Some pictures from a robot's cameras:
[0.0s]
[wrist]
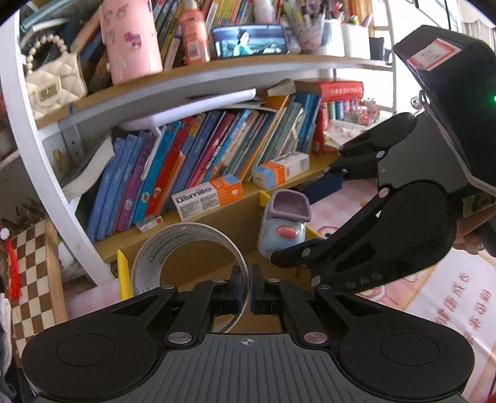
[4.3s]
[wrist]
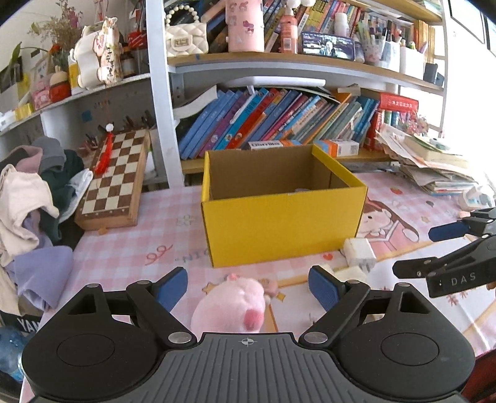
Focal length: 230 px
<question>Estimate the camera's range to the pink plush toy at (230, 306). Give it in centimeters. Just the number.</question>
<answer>20.0</answer>
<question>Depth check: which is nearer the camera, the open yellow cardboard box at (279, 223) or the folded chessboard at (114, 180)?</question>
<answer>open yellow cardboard box</answer>
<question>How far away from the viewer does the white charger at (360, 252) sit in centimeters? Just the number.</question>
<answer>32.0</answer>
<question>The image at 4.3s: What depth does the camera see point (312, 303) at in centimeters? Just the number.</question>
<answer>28.3</answer>
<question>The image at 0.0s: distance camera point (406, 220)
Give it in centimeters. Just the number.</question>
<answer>9.3</answer>
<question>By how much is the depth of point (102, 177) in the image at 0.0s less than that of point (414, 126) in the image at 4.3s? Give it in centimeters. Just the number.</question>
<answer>24.3</answer>
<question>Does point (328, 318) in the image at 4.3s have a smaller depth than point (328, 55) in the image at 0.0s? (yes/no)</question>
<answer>yes</answer>
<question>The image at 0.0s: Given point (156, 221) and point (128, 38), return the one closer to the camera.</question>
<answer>point (128, 38)</answer>
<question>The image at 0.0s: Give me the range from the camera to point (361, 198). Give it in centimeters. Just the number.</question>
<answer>50.4</answer>
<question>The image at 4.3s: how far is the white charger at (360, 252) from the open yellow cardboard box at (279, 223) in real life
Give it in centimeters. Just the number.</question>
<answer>13.6</answer>
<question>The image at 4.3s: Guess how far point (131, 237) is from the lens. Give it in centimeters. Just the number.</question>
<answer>40.8</answer>
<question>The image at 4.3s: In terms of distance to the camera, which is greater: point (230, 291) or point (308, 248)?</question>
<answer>point (308, 248)</answer>
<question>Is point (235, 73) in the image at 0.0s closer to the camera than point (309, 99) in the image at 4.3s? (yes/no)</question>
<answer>yes</answer>
